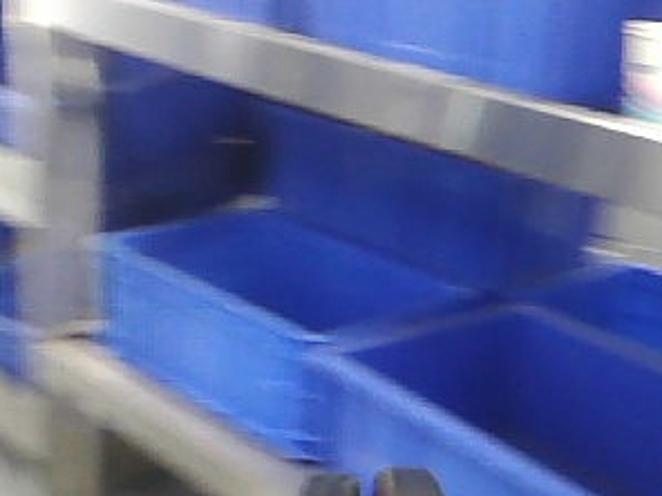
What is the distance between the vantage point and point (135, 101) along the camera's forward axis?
1.67 metres

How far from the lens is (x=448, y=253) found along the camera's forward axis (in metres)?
1.56

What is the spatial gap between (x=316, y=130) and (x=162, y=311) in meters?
0.39

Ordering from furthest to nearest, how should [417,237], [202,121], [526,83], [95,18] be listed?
[202,121]
[417,237]
[95,18]
[526,83]

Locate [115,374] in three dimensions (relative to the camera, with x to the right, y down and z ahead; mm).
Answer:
(-309, 182, 1591)

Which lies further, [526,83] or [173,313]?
[173,313]

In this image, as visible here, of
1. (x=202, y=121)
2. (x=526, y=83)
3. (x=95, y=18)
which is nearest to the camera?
(x=526, y=83)

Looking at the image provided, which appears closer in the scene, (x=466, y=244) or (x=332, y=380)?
(x=332, y=380)

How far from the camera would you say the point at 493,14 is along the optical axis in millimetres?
1030

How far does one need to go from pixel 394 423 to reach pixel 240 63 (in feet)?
1.44

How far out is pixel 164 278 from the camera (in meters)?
1.48

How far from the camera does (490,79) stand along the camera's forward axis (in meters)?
1.04

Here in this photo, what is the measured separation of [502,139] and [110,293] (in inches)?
30.80

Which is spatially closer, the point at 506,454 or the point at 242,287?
the point at 506,454

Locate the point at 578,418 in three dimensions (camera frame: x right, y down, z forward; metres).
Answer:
(0.317, 0.220, 1.402)

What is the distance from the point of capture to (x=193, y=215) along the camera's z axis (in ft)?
5.84

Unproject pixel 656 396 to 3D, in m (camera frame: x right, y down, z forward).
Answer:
(0.390, 0.179, 1.309)

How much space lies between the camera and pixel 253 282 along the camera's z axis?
1737 mm

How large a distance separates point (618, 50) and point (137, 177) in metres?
0.90

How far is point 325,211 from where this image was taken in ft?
5.68

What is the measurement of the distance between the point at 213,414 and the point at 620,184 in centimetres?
72.4

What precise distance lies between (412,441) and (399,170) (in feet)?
1.81

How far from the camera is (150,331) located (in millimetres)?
1544
